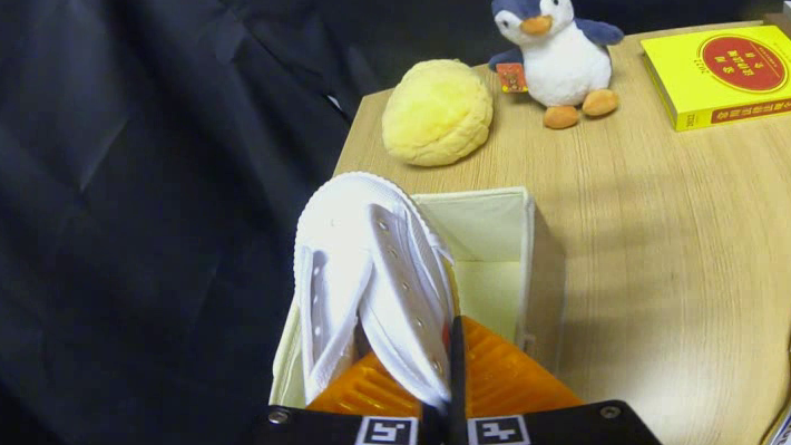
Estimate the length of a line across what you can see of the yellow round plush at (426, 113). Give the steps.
Actual span ≈ 14.9 cm
Opposite edges: (382, 113), (492, 113)
Apparent span = 492 - 382 = 110 px
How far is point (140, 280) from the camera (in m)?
0.528
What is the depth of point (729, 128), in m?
0.353
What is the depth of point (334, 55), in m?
0.890
